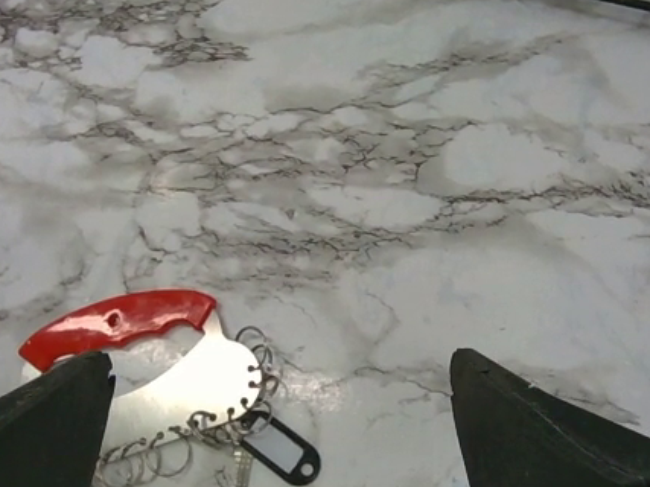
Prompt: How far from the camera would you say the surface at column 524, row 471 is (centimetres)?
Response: ~10.0 centimetres.

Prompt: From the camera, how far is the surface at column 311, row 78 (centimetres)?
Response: ~38.6 centimetres.

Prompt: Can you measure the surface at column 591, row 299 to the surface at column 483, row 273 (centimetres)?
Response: ~5.5 centimetres.

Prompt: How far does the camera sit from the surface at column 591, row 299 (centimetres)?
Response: ~30.7 centimetres.

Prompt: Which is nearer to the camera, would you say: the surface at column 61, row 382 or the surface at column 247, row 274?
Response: The surface at column 61, row 382.

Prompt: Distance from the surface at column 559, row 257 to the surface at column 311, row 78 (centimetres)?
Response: ~18.6 centimetres.

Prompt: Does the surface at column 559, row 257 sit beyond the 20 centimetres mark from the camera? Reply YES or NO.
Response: YES.

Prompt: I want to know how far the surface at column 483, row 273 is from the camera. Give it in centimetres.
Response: ~32.1 centimetres.

